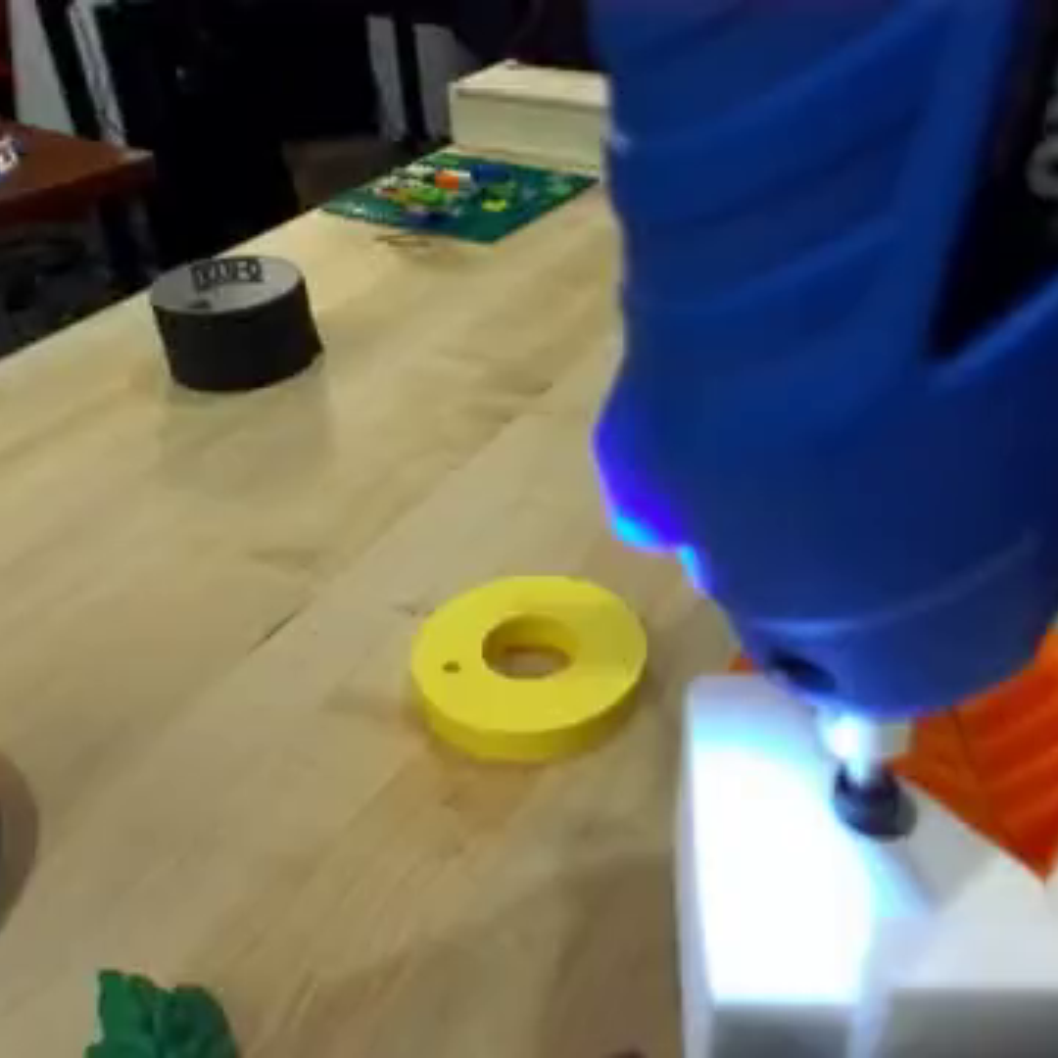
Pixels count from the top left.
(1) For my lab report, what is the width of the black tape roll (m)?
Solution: 0.084
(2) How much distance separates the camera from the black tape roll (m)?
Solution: 0.594
